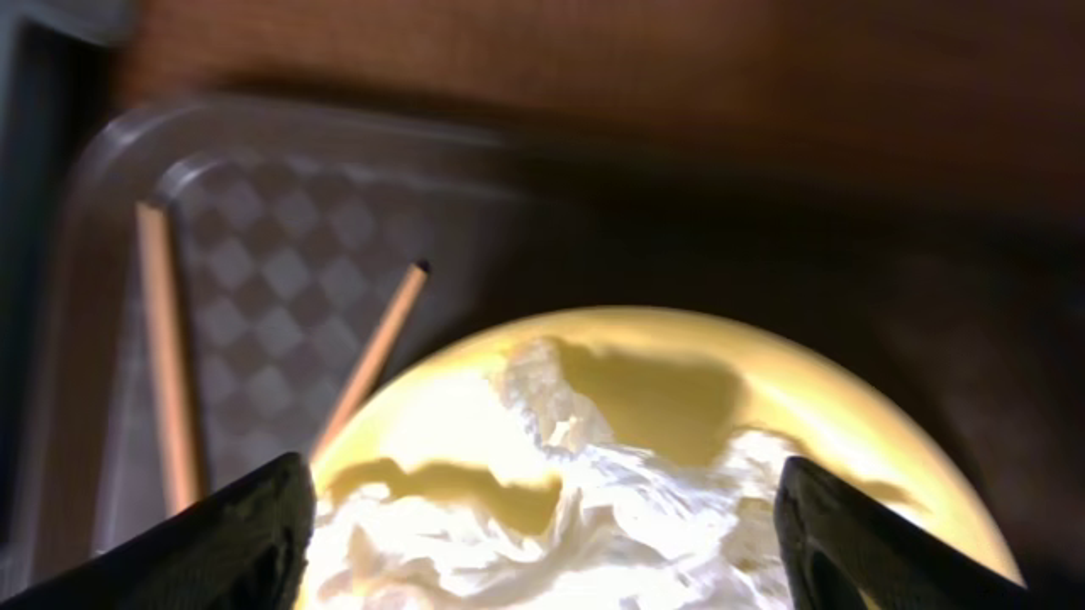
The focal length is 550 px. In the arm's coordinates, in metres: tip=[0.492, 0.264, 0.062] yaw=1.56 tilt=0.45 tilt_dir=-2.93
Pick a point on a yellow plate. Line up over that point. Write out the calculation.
Yellow plate: at (687, 375)
Going straight down, the gripper lands at: (554, 446)
Gap right in the picture ≈ 0.034 m
Gap up in the picture ≈ 0.016 m
Picture right, in the arm's axes = (cos(yaw), sin(yaw)) = (cos(1.56), sin(1.56)) = (0.011, 1.000)
Picture up, in the arm's axes = (-sin(yaw), cos(yaw)) = (-1.000, 0.011)
Move = gap right * picture right + gap up * picture up = 0.034 * (0.011, 1.000) + 0.016 * (-1.000, 0.011) = (-0.016, 0.034) m
New position = tip + move = (0.492, 0.264) + (-0.016, 0.034) = (0.476, 0.298) m
Distance to move = sqrt((-0.016)^2 + 0.034^2) = 0.038 m
Lined up before the move (within 0.02 m)? 0.038 >= 0.02, so no
